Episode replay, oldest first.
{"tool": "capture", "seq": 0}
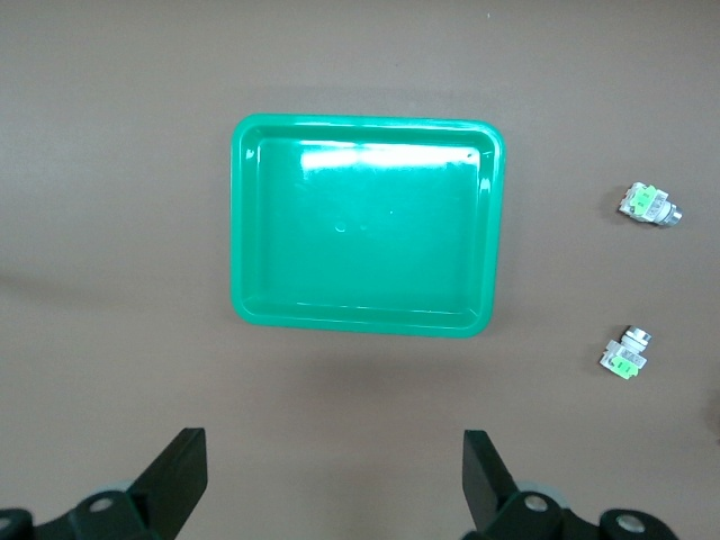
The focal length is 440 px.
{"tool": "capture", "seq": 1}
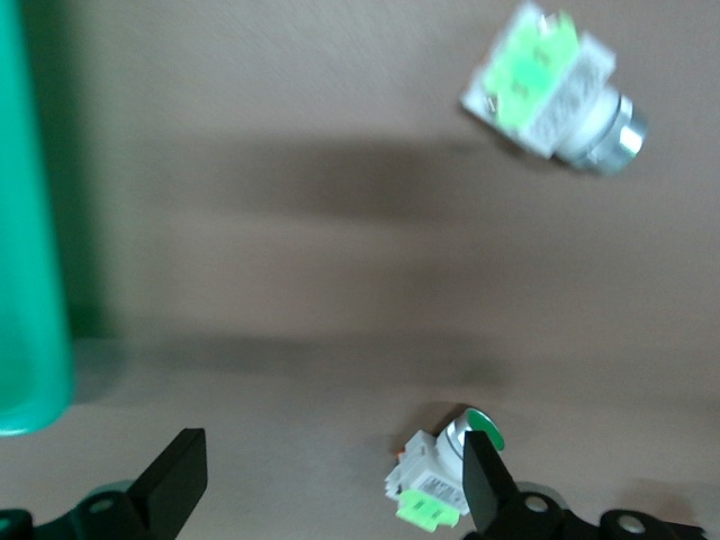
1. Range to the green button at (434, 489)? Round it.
about 22 cm
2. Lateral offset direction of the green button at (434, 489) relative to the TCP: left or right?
right
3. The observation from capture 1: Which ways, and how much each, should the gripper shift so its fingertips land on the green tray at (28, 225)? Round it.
left 11 cm, up 8 cm, forward 0 cm
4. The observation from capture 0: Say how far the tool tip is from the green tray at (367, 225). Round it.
about 42 cm
